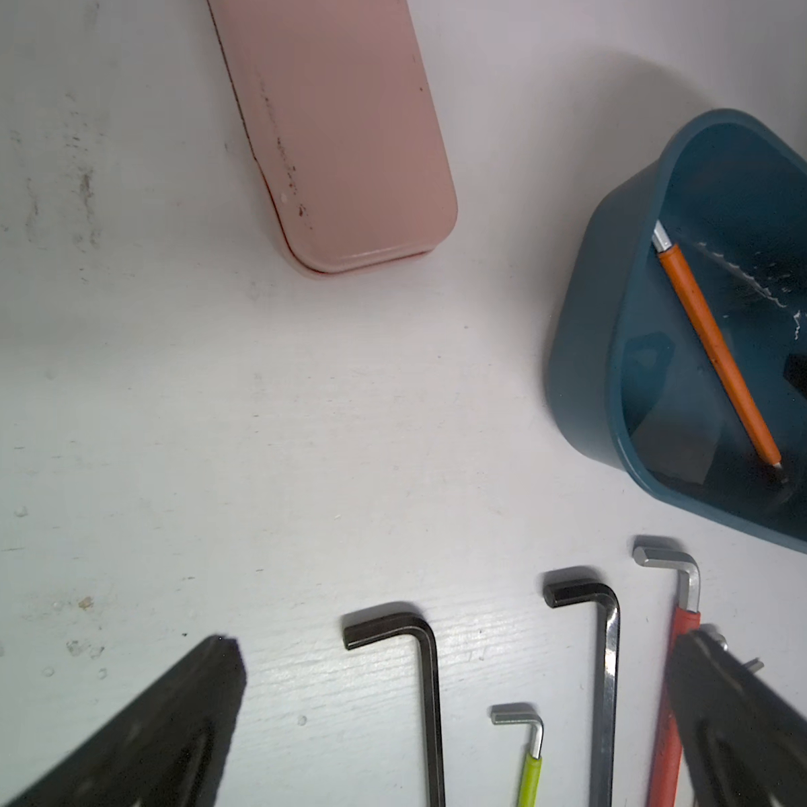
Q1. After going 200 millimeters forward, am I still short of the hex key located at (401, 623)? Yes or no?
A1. no

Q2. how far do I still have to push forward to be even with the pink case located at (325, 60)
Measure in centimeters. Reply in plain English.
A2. The axial distance from the jaws to the pink case located at (325, 60) is 13.8 centimeters.

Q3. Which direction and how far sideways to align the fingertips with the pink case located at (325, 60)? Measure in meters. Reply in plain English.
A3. I need to move sideways to line up with the pink case located at (325, 60), and the move is 0.049 meters left.

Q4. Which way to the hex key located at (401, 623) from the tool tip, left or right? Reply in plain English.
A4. The lateral correction needed for the hex key located at (401, 623) is to the left.

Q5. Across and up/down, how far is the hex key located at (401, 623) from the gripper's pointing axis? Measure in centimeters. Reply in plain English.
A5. Aligning the claw with the hex key located at (401, 623) in gripper coordinates takes 2.6 centimeters left and 9.2 centimeters down.

